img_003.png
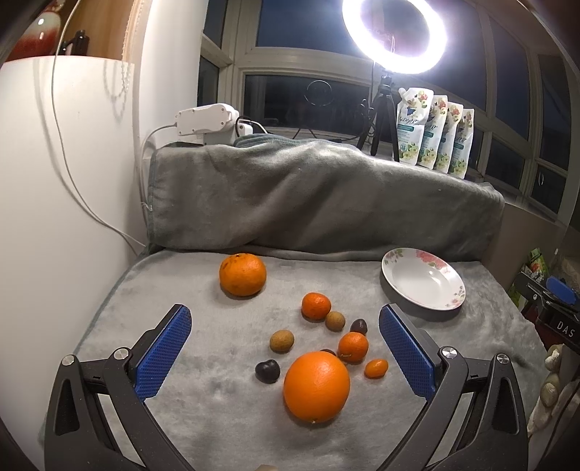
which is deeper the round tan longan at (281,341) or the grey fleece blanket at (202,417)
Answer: the round tan longan
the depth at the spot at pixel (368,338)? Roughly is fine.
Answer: 0.26m
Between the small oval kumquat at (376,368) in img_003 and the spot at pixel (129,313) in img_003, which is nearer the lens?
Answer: the small oval kumquat at (376,368) in img_003
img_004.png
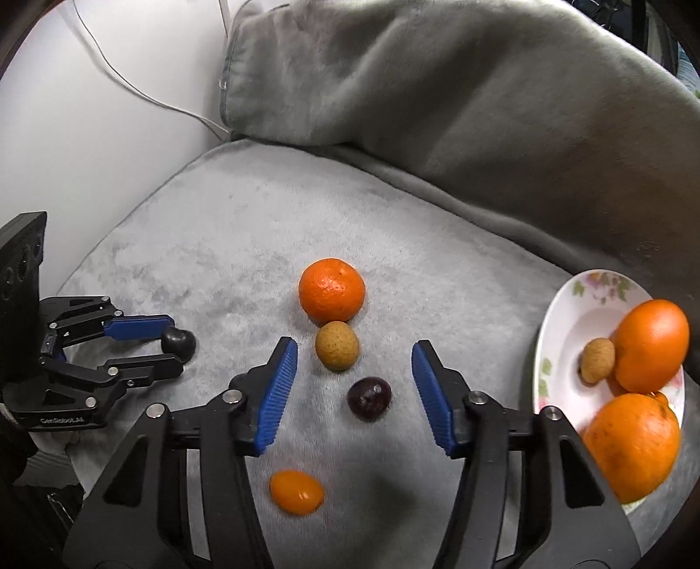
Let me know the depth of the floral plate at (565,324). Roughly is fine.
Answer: 0.13m
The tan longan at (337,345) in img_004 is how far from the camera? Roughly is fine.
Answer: 0.14m
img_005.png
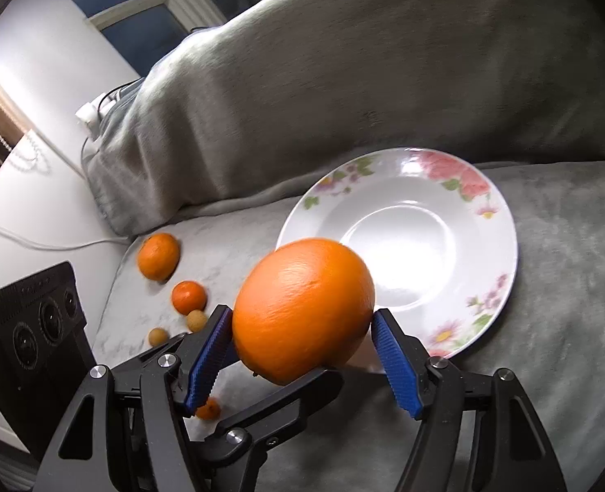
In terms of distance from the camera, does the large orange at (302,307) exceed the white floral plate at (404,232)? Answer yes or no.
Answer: no
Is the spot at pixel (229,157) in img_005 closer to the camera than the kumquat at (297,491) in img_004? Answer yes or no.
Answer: no
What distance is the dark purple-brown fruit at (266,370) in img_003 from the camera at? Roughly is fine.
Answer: 0.21m
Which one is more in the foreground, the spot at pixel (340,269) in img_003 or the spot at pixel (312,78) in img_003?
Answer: the spot at pixel (340,269) in img_003
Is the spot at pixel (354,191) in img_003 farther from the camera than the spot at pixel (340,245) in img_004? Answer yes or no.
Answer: yes
